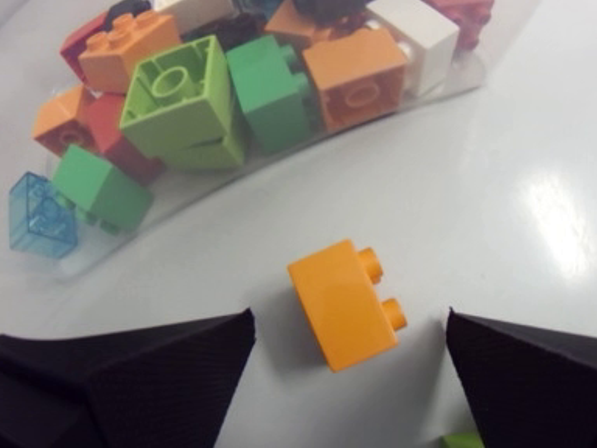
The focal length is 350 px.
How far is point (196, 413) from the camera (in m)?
0.069
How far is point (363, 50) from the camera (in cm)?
9.1
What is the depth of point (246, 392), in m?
0.114
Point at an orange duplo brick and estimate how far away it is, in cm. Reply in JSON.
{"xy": [344, 305], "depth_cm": 9.0}
